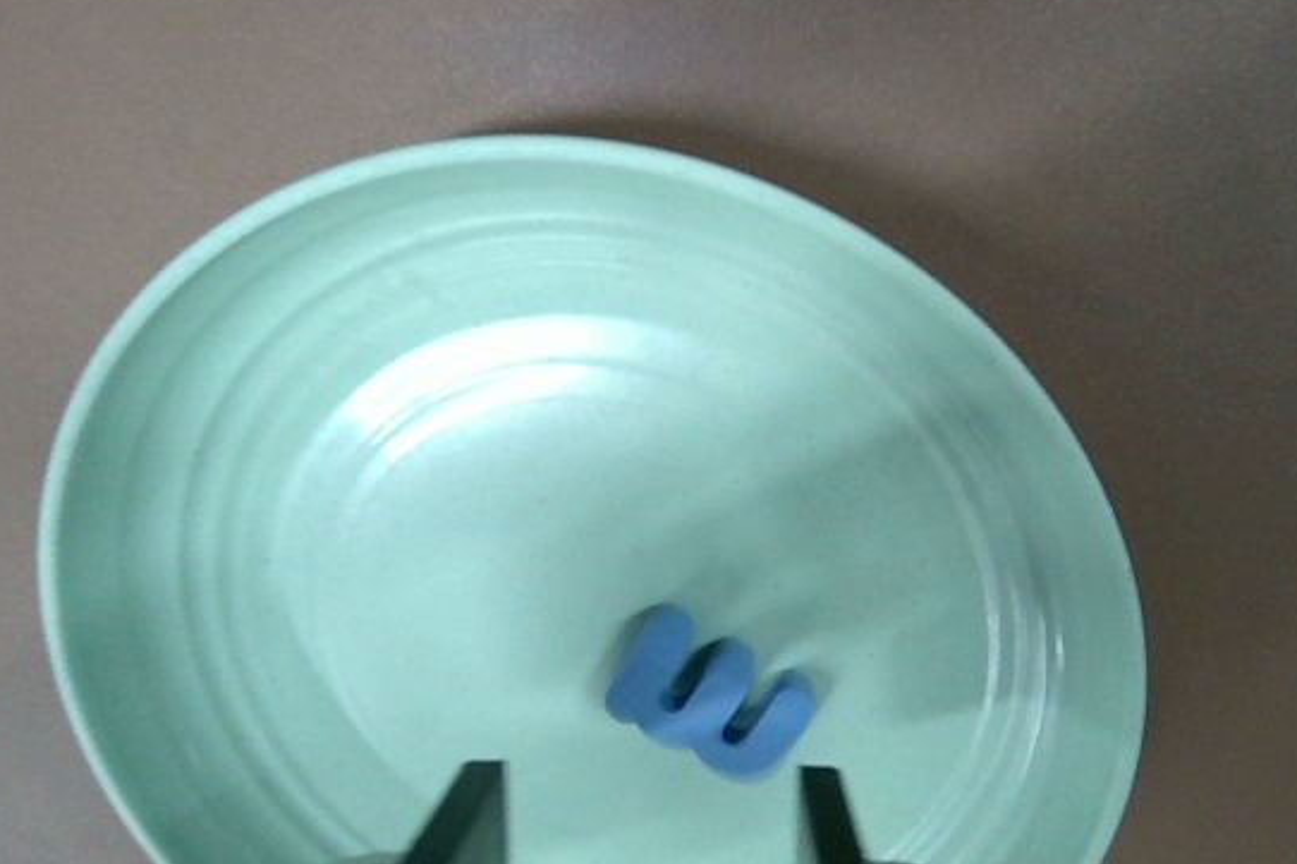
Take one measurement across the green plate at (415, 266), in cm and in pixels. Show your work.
True size ≈ 19.2 cm
Edges: (41, 595), (1137, 595)
Apparent size = 1137 - 41 = 1096 px
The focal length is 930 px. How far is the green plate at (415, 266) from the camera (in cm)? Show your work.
Depth = focal length × true size / apparent size = 930 × 19.2 / 1096 = 16.3 cm
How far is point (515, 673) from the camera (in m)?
0.19
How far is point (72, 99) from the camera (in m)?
0.16
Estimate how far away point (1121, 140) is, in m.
0.15
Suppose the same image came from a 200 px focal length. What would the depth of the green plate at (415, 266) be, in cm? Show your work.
Depth = focal length × true size / apparent size = 200 × 19.2 / 1096 = 3.5 cm
